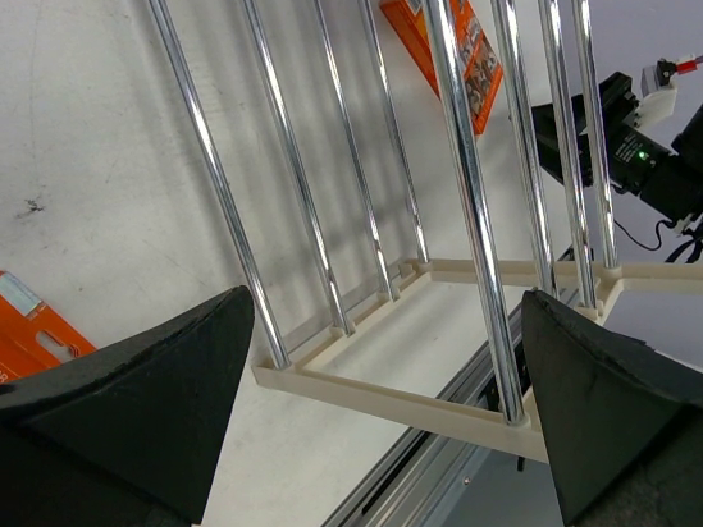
**Question:** From the middle of the image, which direction, right or left, should a sideways sweep go so that it reaches the border having never met the metal rail at x=224, y=196?
A) left B) right
**Answer:** B) right

**Question:** Sharing only one half of the picture, right or left, which half would mostly show the metal rail at x=224, y=196?
A) left B) right
**Answer:** A) left

